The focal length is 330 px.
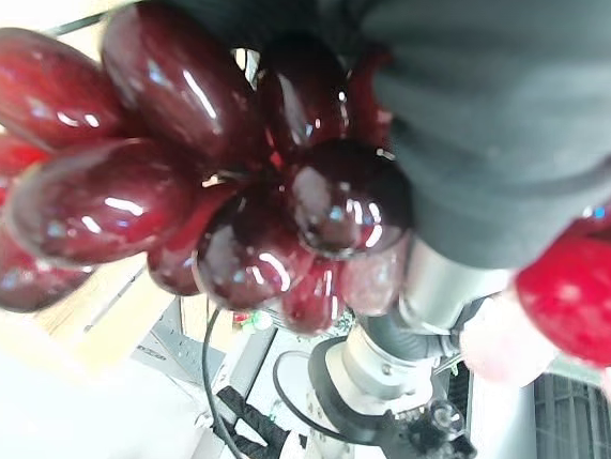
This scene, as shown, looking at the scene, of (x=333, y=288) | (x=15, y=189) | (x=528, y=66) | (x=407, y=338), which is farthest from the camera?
(x=407, y=338)

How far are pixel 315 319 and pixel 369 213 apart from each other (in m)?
0.04

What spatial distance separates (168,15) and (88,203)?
0.04 metres

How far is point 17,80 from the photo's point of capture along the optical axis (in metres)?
0.07

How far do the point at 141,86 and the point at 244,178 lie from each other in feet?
0.09

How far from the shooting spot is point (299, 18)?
68 millimetres

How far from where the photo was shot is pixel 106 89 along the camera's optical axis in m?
0.07

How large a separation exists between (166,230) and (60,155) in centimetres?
2.2

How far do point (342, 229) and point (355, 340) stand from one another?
0.439ft

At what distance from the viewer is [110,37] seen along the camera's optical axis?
6.9cm

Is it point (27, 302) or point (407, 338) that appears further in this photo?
point (407, 338)

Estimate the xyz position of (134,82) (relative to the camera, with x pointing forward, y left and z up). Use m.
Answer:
(0.067, 0.032, 0.027)

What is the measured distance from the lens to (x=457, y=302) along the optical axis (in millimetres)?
78

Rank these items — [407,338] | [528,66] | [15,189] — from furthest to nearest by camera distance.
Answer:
1. [407,338]
2. [15,189]
3. [528,66]

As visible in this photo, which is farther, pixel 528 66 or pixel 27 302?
pixel 27 302

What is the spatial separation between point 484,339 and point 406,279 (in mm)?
35

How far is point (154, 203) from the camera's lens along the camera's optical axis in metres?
0.07

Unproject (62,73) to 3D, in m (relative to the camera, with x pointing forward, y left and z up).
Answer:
(0.070, 0.047, 0.030)

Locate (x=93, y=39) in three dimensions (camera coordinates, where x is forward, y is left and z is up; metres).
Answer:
(0.382, 0.222, 0.199)

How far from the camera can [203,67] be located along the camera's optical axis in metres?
0.07

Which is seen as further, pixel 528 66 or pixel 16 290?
pixel 16 290

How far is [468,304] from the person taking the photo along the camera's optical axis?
0.265 feet

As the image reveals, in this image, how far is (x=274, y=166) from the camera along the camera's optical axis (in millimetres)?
86
